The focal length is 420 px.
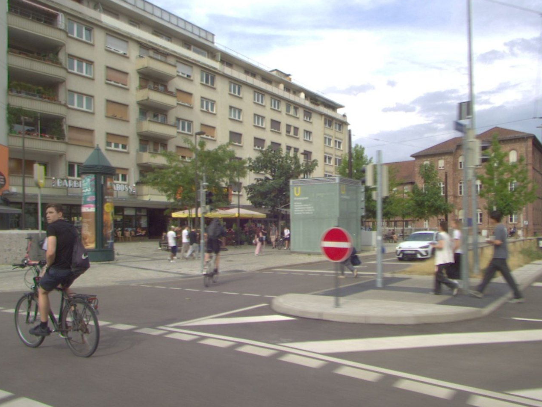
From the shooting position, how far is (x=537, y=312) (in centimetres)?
767

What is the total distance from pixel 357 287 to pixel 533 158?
80450 mm

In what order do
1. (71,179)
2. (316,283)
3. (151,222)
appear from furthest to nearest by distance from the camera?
(151,222) > (71,179) > (316,283)

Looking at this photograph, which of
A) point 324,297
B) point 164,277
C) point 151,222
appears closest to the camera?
point 324,297

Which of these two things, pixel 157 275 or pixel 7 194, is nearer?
pixel 157 275

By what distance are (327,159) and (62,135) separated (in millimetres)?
41083

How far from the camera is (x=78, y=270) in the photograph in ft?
16.3

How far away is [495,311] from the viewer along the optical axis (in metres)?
7.73

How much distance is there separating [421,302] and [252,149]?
43832 mm

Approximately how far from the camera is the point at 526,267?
15608 mm

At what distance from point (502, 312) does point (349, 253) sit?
3134 millimetres

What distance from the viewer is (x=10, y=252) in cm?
1864

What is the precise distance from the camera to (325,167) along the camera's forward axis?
64.3 meters

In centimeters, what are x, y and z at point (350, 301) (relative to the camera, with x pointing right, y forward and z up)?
(152, 795, -180)

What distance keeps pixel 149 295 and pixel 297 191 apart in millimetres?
16099

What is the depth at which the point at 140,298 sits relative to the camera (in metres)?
9.93

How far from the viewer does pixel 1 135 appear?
94.2ft

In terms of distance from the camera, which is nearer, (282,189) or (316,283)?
(316,283)

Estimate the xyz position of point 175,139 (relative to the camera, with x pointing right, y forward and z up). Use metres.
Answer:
(-9.49, 42.31, 6.15)

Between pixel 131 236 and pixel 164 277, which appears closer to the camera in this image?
pixel 164 277

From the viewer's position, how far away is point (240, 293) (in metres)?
10.6

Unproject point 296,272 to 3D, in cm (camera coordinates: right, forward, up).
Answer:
(98, 1606, -255)

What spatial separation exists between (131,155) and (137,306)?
31.6m
